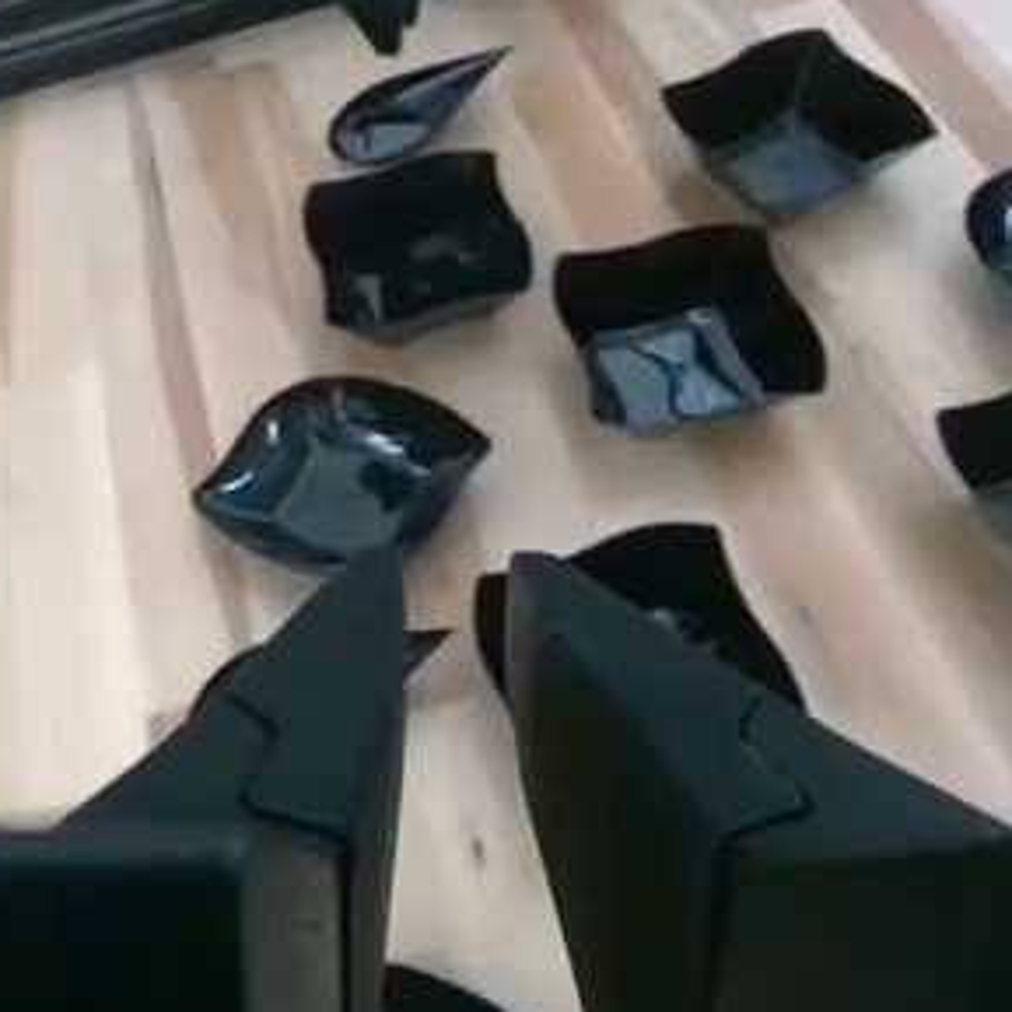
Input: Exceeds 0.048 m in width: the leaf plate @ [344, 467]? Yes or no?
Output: Yes.
